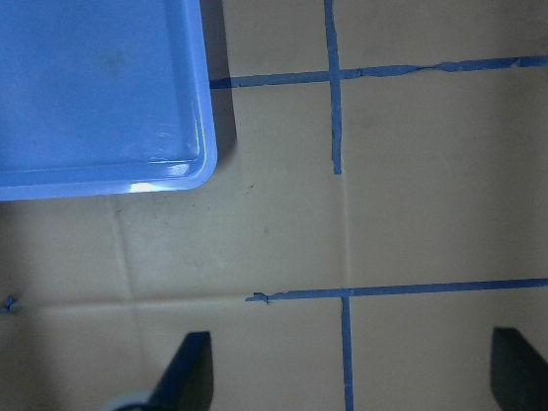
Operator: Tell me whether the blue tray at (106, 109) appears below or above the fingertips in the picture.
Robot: above
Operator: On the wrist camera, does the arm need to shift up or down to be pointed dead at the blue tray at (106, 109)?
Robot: up
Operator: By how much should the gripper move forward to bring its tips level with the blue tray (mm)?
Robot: about 323 mm
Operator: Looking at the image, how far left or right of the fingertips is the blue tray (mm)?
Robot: left 228 mm
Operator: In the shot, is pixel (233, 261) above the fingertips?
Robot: yes
